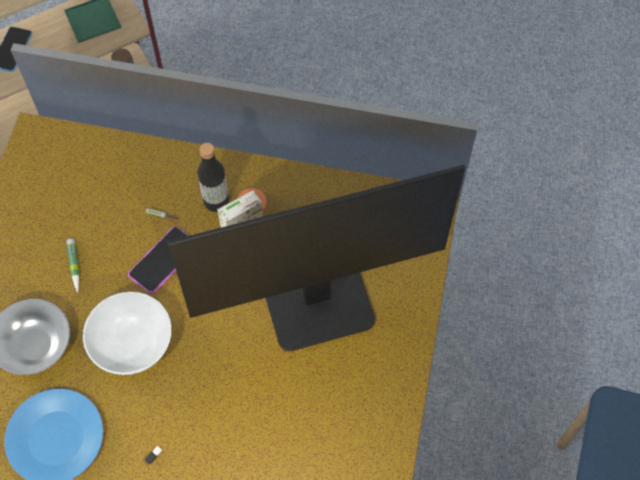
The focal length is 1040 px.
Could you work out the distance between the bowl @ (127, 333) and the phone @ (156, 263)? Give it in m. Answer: 0.18 m
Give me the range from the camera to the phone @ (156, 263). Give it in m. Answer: 2.34 m
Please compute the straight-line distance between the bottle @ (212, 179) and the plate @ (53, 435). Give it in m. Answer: 0.64 m
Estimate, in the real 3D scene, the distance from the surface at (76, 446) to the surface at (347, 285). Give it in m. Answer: 0.67 m
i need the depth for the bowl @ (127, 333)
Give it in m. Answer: 2.27 m
